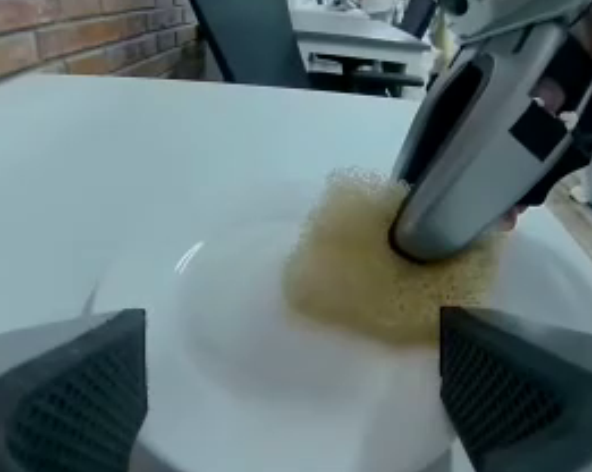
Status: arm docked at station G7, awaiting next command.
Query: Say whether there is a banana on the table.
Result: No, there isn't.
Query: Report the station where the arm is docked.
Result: The arm is docked at station G7.
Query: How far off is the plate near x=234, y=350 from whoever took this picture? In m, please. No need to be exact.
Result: 0.13 m
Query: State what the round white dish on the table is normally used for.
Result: Serving food.
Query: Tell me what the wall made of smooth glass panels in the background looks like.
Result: It's brick, not glass.
